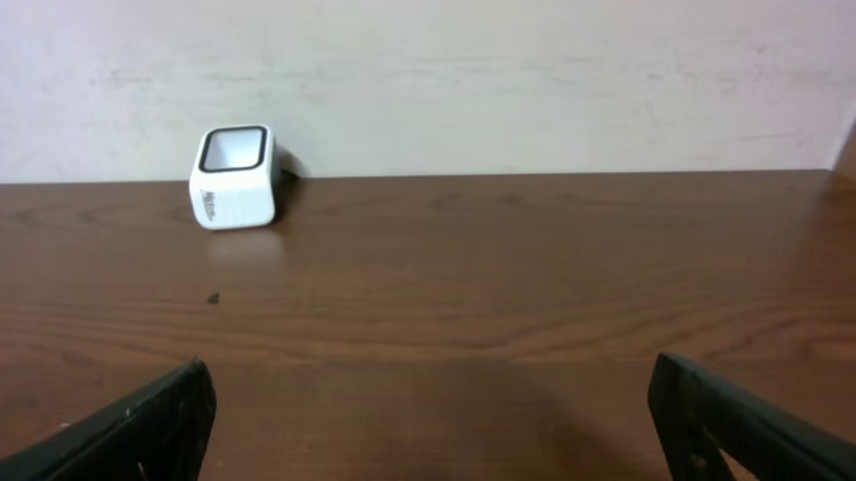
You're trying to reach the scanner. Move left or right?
Hmm, left.

